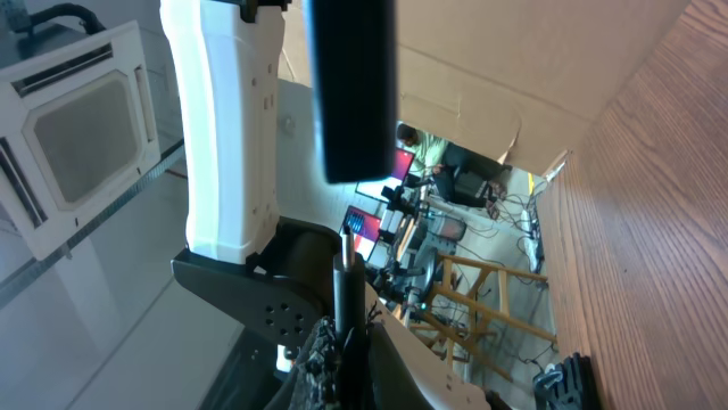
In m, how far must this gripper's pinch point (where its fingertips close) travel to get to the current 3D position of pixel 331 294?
0.213

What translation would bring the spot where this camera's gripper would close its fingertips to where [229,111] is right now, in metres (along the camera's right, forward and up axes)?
(-0.083, 0.137, 0.093)

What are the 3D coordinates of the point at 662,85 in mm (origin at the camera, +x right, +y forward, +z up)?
(455, 550, 177)

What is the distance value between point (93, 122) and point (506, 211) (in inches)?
118.36

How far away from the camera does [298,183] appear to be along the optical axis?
4340 millimetres

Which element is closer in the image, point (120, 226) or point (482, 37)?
point (482, 37)

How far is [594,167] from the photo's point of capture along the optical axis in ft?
2.114

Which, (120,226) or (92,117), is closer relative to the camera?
(92,117)

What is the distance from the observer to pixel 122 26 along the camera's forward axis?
6.413 feet

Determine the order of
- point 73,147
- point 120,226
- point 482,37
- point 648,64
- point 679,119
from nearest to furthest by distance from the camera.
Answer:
point 679,119
point 648,64
point 482,37
point 73,147
point 120,226

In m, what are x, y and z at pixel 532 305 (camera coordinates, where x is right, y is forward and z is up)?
(1.101, 2.348, -0.654)

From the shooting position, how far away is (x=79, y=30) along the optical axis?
1902mm

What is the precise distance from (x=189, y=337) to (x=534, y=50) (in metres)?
4.042

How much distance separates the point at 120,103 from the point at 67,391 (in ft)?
7.396

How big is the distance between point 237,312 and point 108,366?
356.1 cm

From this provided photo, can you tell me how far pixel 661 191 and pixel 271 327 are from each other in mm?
499

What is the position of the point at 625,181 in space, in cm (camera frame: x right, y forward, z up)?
(39.6, 54.7, 3.2)

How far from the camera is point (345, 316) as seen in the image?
83 millimetres

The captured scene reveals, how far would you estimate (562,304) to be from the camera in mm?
576

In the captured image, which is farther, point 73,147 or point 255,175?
point 73,147

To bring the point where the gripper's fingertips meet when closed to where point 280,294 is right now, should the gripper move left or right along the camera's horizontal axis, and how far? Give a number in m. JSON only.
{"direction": "left", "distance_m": 0.059}

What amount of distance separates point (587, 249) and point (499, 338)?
2319mm

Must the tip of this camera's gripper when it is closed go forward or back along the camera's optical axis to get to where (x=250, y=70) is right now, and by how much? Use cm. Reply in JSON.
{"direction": "forward", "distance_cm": 12.7}

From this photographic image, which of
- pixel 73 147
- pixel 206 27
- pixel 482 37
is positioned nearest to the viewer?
pixel 206 27

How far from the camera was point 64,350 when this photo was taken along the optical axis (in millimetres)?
2690

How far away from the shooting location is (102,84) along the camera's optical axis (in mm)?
1932

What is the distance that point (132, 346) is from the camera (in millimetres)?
3173
